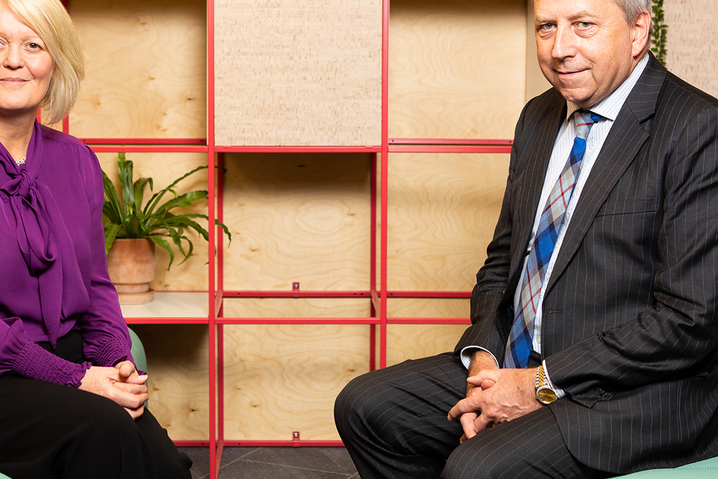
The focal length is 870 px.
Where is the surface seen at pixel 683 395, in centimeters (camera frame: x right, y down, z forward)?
(59, 28, 162)

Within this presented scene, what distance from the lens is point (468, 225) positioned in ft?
10.2

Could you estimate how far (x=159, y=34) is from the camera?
295 centimetres

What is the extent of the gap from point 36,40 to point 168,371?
1.62 m

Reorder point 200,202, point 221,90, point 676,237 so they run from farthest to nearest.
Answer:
point 200,202
point 221,90
point 676,237

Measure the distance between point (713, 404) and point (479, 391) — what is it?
1.41 feet

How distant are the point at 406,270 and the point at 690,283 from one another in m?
1.61

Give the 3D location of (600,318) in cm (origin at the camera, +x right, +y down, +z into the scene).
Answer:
(46, 15, 169)

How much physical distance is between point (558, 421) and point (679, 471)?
220mm

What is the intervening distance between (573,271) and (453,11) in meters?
1.55

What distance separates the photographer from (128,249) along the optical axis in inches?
106

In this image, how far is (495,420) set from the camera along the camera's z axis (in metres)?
1.72

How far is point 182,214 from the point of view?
298cm

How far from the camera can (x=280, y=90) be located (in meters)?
2.54

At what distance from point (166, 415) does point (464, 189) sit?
1.34 meters

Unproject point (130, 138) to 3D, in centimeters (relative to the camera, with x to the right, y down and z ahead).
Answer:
(-80, -35, 300)

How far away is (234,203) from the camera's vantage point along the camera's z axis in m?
3.04

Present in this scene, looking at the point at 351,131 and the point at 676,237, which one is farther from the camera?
the point at 351,131

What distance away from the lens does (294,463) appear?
9.68ft

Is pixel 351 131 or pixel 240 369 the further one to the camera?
pixel 240 369

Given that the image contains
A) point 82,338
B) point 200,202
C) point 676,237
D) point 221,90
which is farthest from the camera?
point 200,202

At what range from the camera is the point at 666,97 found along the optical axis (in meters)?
1.72

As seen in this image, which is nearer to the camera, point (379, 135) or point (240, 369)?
point (379, 135)
